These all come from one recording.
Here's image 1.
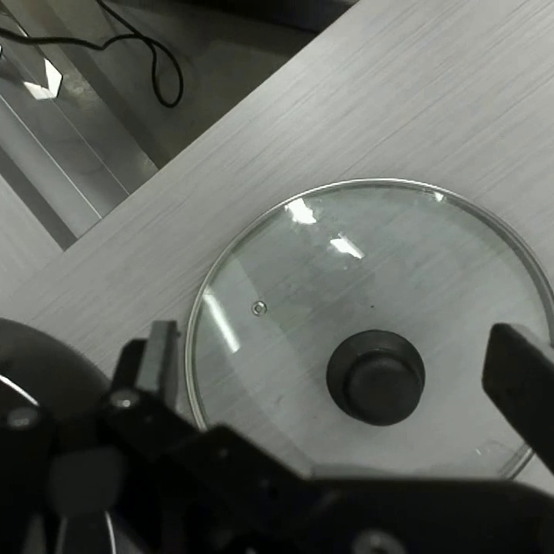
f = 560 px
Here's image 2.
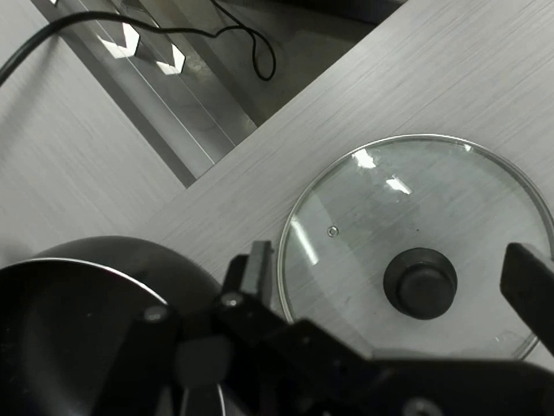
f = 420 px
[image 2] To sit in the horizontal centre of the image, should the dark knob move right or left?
Left.
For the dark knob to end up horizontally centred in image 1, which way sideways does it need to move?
Left.
